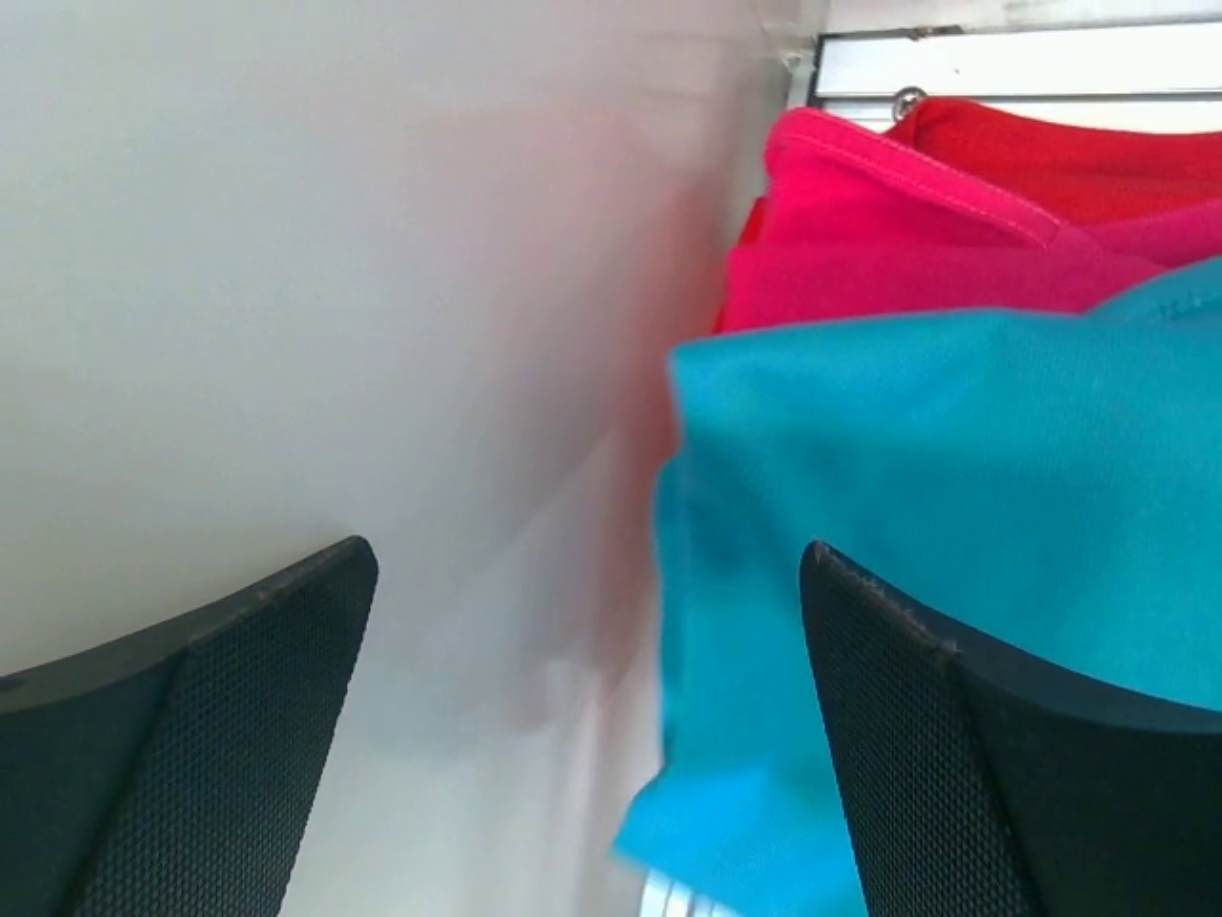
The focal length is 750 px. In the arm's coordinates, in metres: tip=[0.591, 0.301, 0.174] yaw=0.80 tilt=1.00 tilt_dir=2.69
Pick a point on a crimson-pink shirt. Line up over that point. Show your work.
Crimson-pink shirt: pixel (898, 258)
Where the gripper would land: (673, 537)
Gap right in the picture ≈ 0.053 m
Gap up in the picture ≈ 0.076 m
Picture right, in the arm's axes = (cos(yaw), sin(yaw)) = (cos(0.80), sin(0.80)) = (0.697, 0.717)
Picture up, in the arm's axes = (-sin(yaw), cos(yaw)) = (-0.717, 0.697)
Move = gap right × picture right + gap up × picture up = 0.053 × (0.697, 0.717) + 0.076 × (-0.717, 0.697) = (-0.018, 0.091) m
Goal = tip + move = (0.591, 0.301) + (-0.018, 0.091) = (0.573, 0.392) m
Length of the move = √((-0.018)² + 0.091²) = 0.093 m
Lined up already (within 0.02 m)? 0.093 ≥ 0.02, so no
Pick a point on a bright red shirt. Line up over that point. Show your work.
Bright red shirt: pixel (1089, 161)
Where the gripper would land: (673, 537)
Gap right in the picture ≈ 0.105 m
Gap up in the picture ≈ 0.114 m
Picture right, in the arm's axes = (cos(yaw), sin(yaw)) = (cos(0.80), sin(0.80)) = (0.697, 0.717)
Picture up, in the arm's axes = (-sin(yaw), cos(yaw)) = (-0.717, 0.697)
Move = gap right × picture right + gap up × picture up = 0.105 × (0.697, 0.717) + 0.114 × (-0.717, 0.697) = (-0.009, 0.155) m
Goal = tip + move = (0.591, 0.301) + (-0.009, 0.155) = (0.582, 0.456) m
Length of the move = √((-0.009)² + 0.155²) = 0.155 m
Lined up already (within 0.02 m)? 0.155 ≥ 0.02, so no
